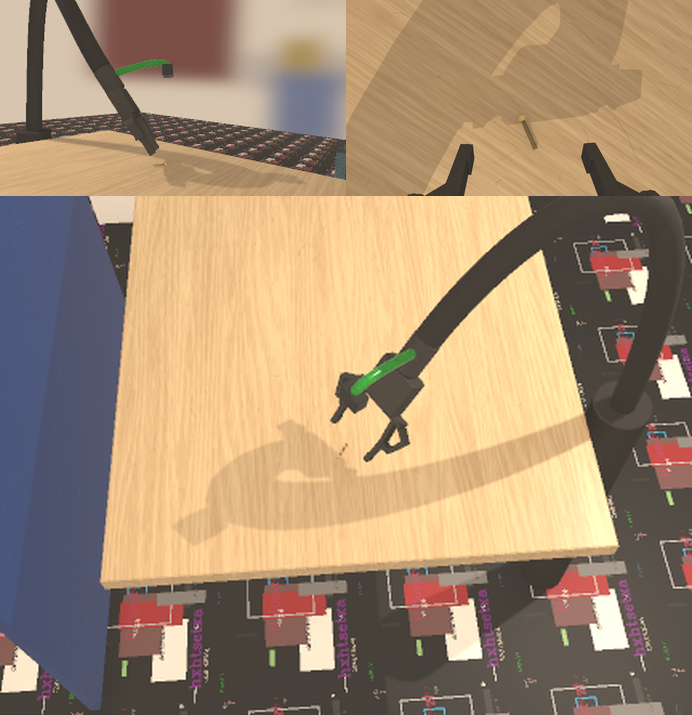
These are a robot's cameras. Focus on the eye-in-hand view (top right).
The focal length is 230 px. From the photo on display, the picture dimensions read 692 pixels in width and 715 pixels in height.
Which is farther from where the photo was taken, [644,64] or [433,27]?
[644,64]

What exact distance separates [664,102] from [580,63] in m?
0.081

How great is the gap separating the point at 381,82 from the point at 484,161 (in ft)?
0.305

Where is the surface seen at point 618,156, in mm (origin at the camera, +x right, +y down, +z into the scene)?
(80, 47, 188)

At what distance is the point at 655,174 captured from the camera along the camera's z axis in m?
0.191

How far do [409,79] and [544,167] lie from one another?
119 millimetres

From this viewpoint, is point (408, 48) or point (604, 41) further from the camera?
point (604, 41)

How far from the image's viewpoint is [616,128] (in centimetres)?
19.0

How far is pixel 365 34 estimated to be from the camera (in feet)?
0.549

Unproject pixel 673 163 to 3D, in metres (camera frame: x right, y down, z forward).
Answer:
(0.129, 0.055, 0.194)

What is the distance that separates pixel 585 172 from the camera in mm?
182

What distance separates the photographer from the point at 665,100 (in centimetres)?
19.9

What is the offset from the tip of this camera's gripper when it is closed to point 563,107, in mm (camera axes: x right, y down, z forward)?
(29, -27, 36)

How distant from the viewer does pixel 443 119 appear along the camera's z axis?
0.557ft

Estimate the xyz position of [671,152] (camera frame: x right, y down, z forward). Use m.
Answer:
(0.128, 0.045, 0.195)

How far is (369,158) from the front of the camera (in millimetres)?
160

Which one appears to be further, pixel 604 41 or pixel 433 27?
pixel 604 41

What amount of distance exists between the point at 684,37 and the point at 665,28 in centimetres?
1.9

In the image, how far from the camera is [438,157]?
6.57 inches

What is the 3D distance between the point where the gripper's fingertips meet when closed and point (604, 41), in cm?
11.4

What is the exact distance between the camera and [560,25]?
0.627ft

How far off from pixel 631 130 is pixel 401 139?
177 millimetres

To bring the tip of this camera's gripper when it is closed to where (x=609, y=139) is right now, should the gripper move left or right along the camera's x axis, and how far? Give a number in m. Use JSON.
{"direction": "right", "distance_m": 0.067}

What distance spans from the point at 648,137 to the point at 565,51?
0.324 ft
